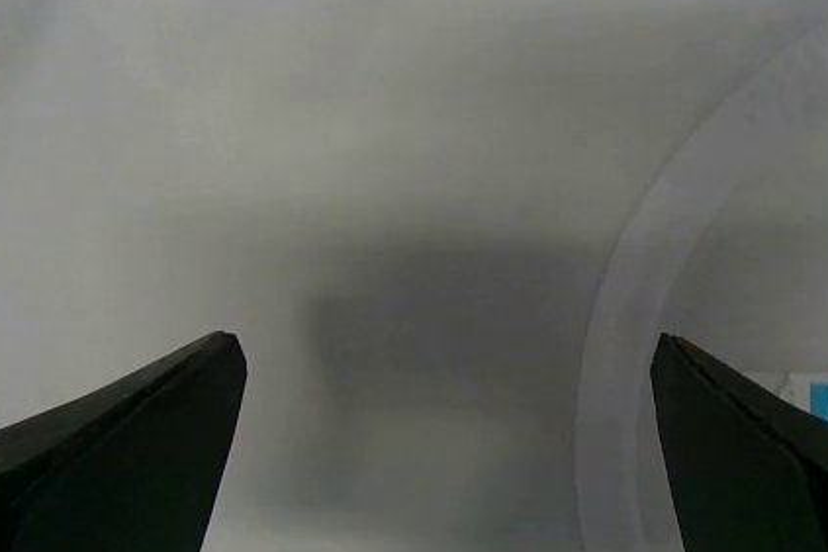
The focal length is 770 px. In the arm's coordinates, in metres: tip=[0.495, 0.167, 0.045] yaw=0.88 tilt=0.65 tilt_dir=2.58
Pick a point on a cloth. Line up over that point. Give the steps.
Cloth: at (243, 24)
Where the gripper would land: (462, 313)
Offset right in the image ≈ -0.046 m
Offset up in the image ≈ 0.063 m
Image right, in the arm's axes = (cos(yaw), sin(yaw)) = (cos(0.88), sin(0.88)) = (0.637, 0.771)
Image up, in the arm's axes = (-sin(yaw), cos(yaw)) = (-0.771, 0.637)
Move = offset right × image right + offset up × image up = -0.046 × (0.637, 0.771) + 0.063 × (-0.771, 0.637) = (-0.078, 0.005) m
Goal = tip + move = (0.495, 0.167) + (-0.078, 0.005) = (0.417, 0.172) m
Length of the move = √((-0.078)² + 0.005²) = 0.078 m
Lined up before the move (within 0.02 m)? 0.078 ≥ 0.02, so no
